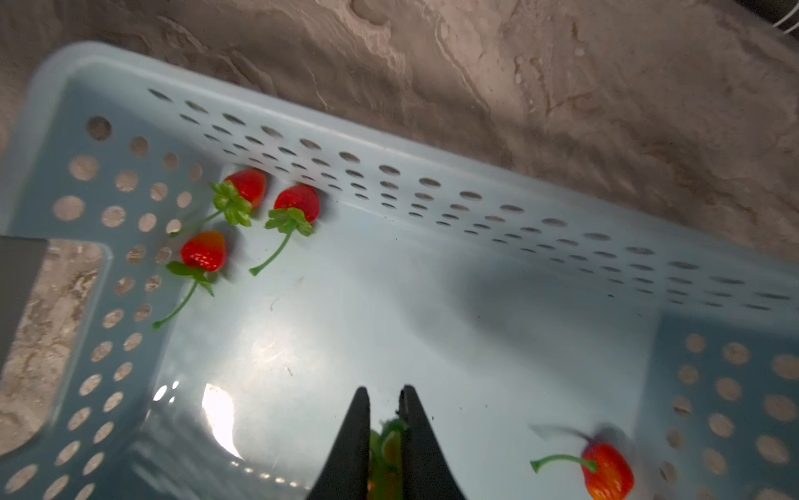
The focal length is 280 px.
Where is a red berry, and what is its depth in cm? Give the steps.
Position in the image: (203, 252)
Opposite edges: (200, 233), (207, 271)
Size in pixels = sqrt((207 - 200)^2 + (271 - 233)^2) = 39 px
Real size ≈ 2.1 cm
Distance = focal length * real size / size in pixels = 280 * 2.1 / 39 = 15.1 cm
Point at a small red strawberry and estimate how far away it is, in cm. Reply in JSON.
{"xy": [295, 212], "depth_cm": 14.7}
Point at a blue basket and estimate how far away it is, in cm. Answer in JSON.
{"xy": [472, 283], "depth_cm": 16.5}
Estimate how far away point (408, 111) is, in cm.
17.3
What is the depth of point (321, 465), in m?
0.160
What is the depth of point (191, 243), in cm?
15.5
